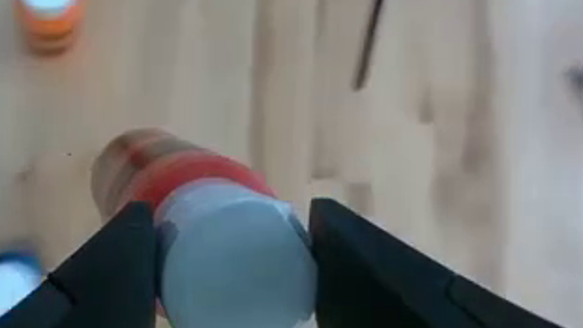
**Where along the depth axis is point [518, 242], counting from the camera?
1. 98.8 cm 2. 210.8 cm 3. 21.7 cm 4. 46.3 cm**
4.

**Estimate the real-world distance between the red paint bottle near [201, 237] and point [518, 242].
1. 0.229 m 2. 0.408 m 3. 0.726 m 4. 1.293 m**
2.

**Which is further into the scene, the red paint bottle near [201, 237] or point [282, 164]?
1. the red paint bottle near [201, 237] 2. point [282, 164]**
2.

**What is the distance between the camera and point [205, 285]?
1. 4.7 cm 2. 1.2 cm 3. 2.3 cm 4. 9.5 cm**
4.

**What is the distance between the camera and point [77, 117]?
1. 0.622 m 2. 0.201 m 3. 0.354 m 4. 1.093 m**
3.

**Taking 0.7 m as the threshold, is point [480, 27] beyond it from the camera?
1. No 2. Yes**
1.

